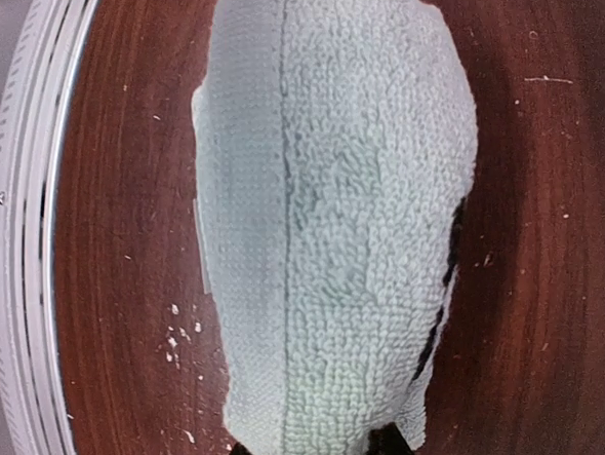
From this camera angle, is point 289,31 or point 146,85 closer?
point 289,31

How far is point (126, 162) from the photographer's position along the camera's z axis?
14.7cm

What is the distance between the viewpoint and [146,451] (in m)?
0.15

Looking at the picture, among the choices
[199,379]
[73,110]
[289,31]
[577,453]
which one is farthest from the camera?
[73,110]

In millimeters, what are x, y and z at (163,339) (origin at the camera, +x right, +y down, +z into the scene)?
(-61, 48, 138)

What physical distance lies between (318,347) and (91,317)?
0.16 meters

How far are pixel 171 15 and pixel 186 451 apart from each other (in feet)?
0.69

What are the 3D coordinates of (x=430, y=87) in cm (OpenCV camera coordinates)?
(2.2, -2.4, 5.3)

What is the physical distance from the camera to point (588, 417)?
3.12 inches

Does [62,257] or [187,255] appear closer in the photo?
[187,255]

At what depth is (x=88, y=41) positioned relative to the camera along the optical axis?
0.17 m

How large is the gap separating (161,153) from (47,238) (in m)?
0.11

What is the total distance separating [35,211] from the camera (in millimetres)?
180

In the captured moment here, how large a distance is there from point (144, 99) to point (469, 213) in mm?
145

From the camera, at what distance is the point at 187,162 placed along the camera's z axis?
0.13m

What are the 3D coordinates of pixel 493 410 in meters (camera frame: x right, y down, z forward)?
(0.063, 0.061, 0.092)

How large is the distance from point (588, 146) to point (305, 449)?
0.381 feet

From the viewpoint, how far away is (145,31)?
0.15 meters

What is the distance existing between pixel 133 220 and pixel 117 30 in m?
0.11

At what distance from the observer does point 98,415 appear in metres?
0.16

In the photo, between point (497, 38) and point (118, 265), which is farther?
point (118, 265)

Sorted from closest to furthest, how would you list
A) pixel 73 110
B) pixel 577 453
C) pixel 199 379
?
pixel 577 453 < pixel 199 379 < pixel 73 110

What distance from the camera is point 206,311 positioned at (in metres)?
0.13
